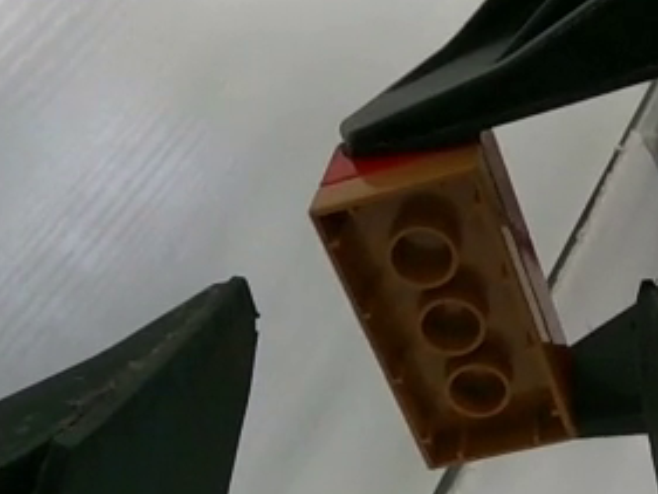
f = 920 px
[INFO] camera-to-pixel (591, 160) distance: 0.522 meters
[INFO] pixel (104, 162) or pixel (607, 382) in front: Pixel (607, 382)
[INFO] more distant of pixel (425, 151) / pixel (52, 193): Pixel (52, 193)
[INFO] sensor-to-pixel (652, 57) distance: 0.135 meters
